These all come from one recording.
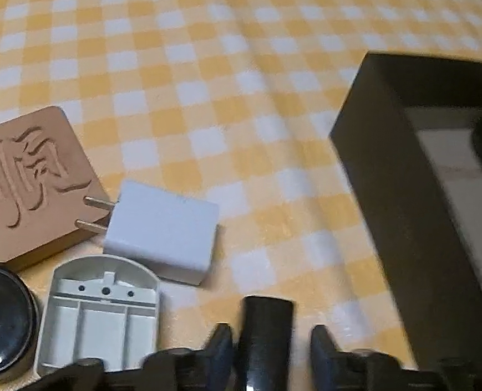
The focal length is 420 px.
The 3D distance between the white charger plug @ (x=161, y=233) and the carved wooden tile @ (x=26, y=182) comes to 7 cm.
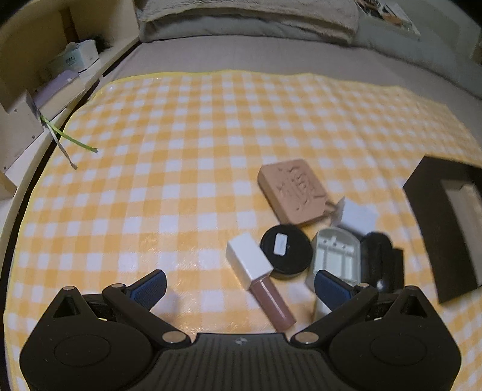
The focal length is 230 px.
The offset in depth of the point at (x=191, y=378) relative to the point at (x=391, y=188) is -22 cm.
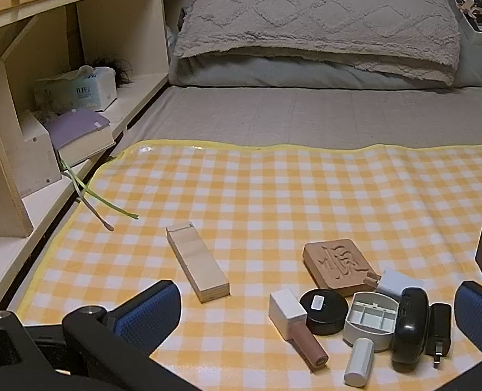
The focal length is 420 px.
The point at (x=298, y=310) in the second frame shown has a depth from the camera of 18 cm.
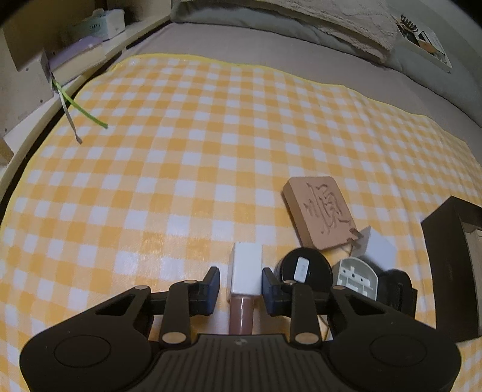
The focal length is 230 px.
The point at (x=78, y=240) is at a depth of 17 cm.
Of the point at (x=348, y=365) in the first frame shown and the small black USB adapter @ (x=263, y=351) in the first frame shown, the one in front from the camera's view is the point at (x=348, y=365) in the first frame shown.
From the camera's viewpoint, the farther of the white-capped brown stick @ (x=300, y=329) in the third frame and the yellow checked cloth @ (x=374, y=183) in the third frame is the yellow checked cloth.
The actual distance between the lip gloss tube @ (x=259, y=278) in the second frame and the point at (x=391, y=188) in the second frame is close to 24 cm.
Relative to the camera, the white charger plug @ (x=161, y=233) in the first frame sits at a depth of 18 cm.
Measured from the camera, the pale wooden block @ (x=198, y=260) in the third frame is 46 cm away.
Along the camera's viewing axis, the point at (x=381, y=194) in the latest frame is 26 cm out.
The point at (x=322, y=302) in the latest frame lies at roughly 10 cm from the camera.
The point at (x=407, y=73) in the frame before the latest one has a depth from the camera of 95 cm.
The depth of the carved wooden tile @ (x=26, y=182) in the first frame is 18 cm.
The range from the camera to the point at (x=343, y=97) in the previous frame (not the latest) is 97 cm.
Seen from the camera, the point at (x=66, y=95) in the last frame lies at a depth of 23 cm.
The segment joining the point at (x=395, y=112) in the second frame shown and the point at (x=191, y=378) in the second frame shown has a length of 54 cm.
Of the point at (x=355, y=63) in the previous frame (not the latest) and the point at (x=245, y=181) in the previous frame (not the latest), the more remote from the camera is the point at (x=355, y=63) in the previous frame (not the latest).
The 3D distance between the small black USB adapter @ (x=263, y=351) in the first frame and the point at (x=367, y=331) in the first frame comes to 7 cm.
